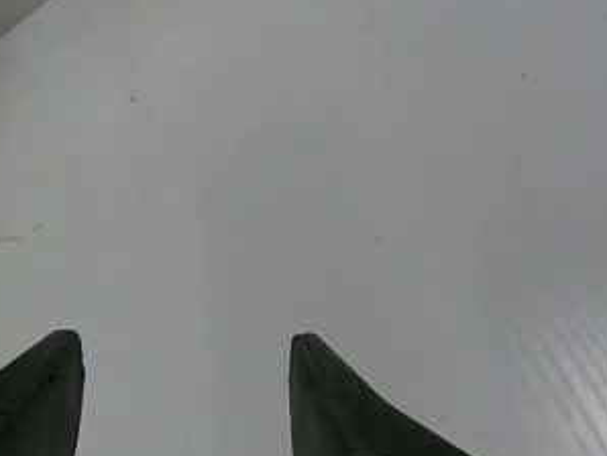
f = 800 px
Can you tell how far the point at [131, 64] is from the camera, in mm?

The camera is 487 mm from the point at [131, 64].

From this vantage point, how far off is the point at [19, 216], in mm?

Somewhere near 457 mm.

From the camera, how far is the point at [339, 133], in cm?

That's 34.8 cm.

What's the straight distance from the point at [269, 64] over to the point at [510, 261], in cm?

Straight line: 18.7 cm.

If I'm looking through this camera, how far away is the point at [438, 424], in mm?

Estimated at 247 mm.

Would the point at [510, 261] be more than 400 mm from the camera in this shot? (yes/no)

no

